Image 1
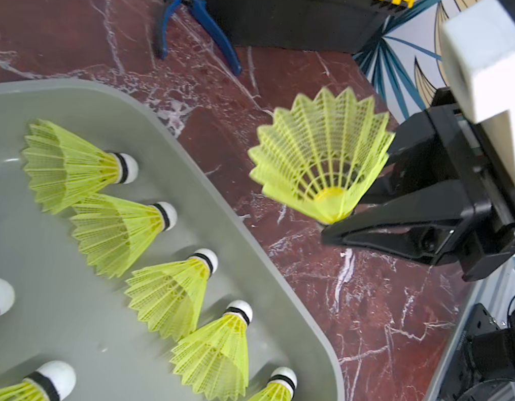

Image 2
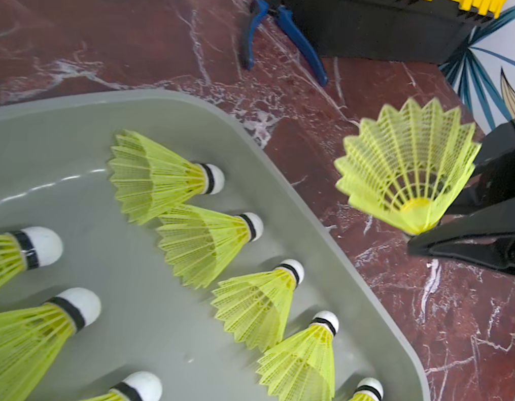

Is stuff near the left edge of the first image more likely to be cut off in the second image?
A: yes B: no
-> B
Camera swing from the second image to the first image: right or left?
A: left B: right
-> B
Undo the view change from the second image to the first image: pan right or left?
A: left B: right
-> A
